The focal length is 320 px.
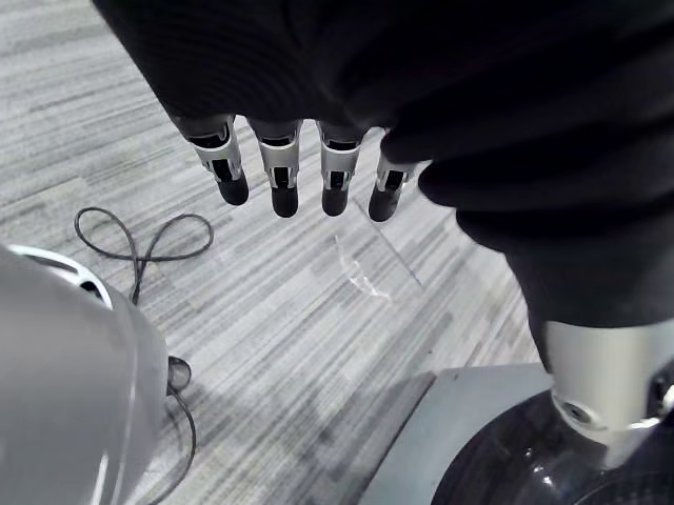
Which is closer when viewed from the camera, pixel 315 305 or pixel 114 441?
pixel 114 441

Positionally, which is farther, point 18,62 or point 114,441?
point 18,62

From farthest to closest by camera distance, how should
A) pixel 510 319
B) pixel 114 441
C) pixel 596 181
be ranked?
1. pixel 510 319
2. pixel 114 441
3. pixel 596 181

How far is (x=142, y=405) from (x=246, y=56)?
233mm

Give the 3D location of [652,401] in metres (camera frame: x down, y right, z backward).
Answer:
(0.064, 0.143, -0.145)

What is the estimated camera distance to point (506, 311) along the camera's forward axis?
0.947 metres

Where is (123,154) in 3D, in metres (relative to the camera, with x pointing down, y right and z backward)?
(-0.200, -0.402, -0.578)

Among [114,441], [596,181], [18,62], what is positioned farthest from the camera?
[18,62]

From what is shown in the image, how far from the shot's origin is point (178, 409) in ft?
1.644

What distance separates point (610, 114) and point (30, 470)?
24.6 centimetres

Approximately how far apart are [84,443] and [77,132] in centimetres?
60.4

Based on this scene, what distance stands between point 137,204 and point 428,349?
0.680m

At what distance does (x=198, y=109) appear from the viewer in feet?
0.246

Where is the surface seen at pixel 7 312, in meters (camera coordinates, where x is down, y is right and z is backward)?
(0.022, -0.153, -0.142)

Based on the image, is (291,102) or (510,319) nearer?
(291,102)

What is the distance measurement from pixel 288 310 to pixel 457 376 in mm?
406

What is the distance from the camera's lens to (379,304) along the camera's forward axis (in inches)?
29.15

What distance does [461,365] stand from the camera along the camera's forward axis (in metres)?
0.802

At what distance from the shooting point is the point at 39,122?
53.0 centimetres

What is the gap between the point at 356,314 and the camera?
704mm

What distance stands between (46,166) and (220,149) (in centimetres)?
61.4

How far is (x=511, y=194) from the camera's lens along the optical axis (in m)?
0.065

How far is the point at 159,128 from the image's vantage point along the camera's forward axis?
0.625 meters
